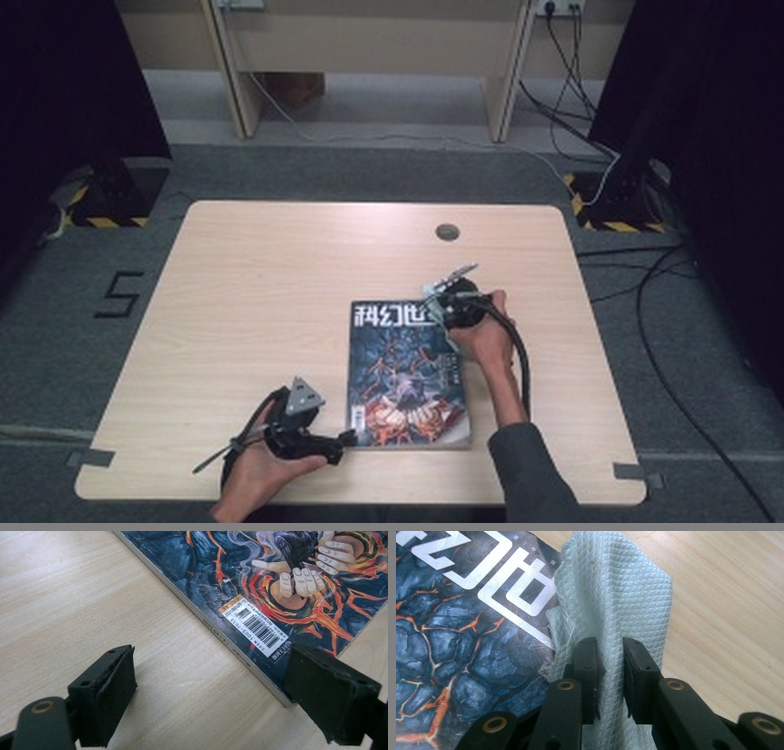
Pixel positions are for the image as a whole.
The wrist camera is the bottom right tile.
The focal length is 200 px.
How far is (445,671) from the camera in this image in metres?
0.101

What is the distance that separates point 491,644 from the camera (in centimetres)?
10.8

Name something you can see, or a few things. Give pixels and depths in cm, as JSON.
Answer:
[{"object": "pale mint cloth", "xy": [616, 599], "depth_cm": 9.7}, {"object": "magazine", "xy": [465, 645], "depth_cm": 10.5}]

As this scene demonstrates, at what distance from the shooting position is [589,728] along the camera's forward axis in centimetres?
8.5

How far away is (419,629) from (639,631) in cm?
11.4

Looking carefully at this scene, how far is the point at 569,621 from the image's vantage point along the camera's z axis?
0.323ft

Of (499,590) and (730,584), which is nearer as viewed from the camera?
(499,590)

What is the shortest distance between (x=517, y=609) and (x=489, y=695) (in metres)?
0.049

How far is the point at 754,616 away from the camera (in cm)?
15.5

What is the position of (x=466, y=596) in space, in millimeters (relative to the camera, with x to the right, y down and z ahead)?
(-69, -25, 111)

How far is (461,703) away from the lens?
0.326 feet

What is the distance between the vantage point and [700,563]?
0.516ft

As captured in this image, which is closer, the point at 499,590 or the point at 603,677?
the point at 603,677

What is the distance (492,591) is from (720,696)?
0.526ft

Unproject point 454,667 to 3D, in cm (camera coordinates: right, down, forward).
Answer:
(-7.0, 1.4, 10.2)

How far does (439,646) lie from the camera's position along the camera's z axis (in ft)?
0.337

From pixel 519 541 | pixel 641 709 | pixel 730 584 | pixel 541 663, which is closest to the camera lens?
pixel 641 709

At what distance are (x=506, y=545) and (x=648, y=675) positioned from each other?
0.372 ft
